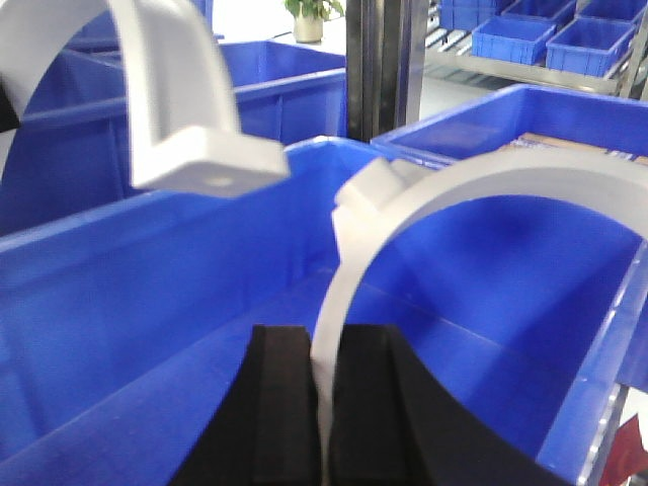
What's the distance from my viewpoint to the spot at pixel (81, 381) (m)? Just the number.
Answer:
0.386
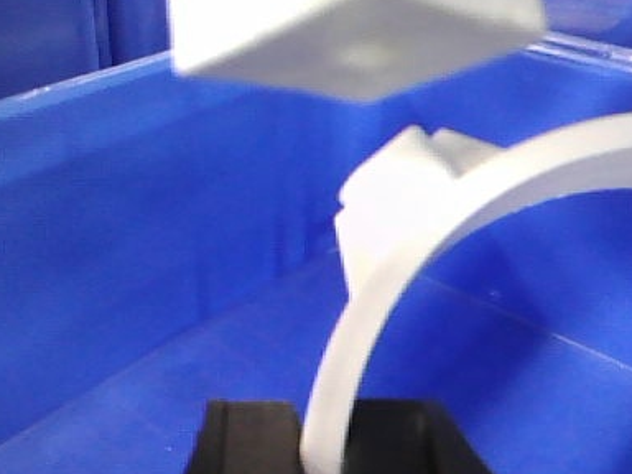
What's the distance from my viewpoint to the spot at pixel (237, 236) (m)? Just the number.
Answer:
0.461
